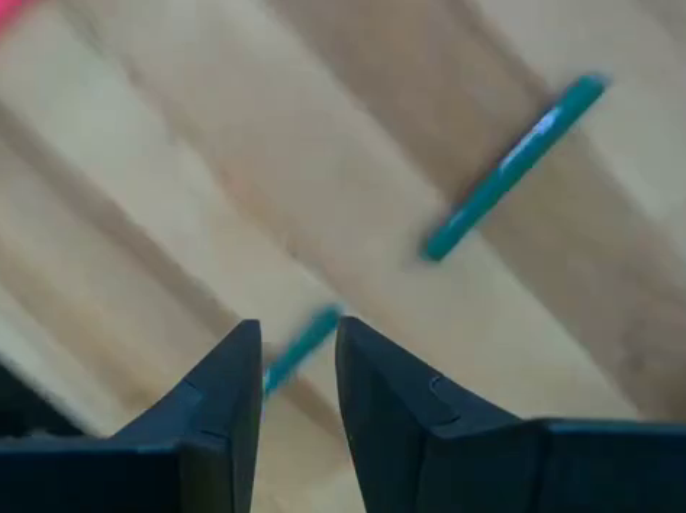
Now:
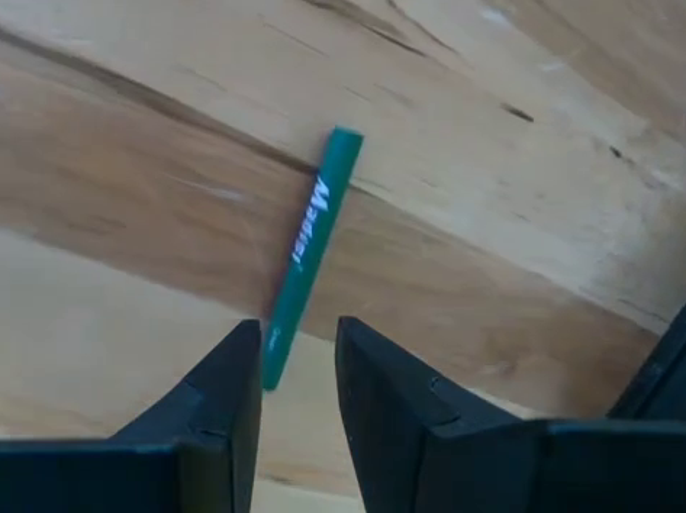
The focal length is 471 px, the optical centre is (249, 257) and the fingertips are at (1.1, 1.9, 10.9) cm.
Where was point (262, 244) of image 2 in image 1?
[485, 145]
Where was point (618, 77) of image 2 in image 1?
out of view
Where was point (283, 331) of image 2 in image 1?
[468, 215]
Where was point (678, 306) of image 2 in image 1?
out of view
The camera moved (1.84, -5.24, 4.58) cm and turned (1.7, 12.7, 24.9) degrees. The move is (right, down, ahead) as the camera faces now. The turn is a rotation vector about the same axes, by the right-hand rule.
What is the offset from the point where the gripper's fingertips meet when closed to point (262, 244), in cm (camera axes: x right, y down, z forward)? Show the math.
In image 1: (485, 145)
Lens distortion: small
Without the rotation = (485, 145) rotated by (-1.7, -12.7, -24.9) degrees = (308, 106)
Disparity in y = 106 - 244 = -138 px
Pixels from centre = 106 - 257 = -151 px
Depth = (focal length * move down - pixels from centre * move ahead) / disparity = (471 * (-5.24) - (-151) * 4.58) / (-138) = (-2468.04 - (-691.58)) / (-138) = -1776.46 / (-138) = 12.9 cm
Right of the camera = (x - centre x) * depth / focal length = (262 - 249) * 12.9 / 471 = 0.4 cm
Down from the camera = (y - centre y) * depth / focal length = (244 - 257) * 12.9 / 471 = -0.4 cm
From the fingertips = (right, down, depth) - fingertips = (0.4, -0.4, 12.9) - (1.1, 1.9, 10.9) = (-0.7, -2.3, 2.0) cm
Between the fingers? no
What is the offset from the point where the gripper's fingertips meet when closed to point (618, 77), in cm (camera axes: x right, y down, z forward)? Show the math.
In image 1: out of view, so can't triangulate
Depth ≈ 13.1 cm
Right of the camera ≈ 10.4 cm
Down from the camera ≈ -5.1 cm
From the fingertips = (right, down, depth) - fingertips = (10.4, -5.1, 13.1) - (1.1, 1.9, 10.9) = (9.3, -7.0, 2.2) cm
Between the fingers? no
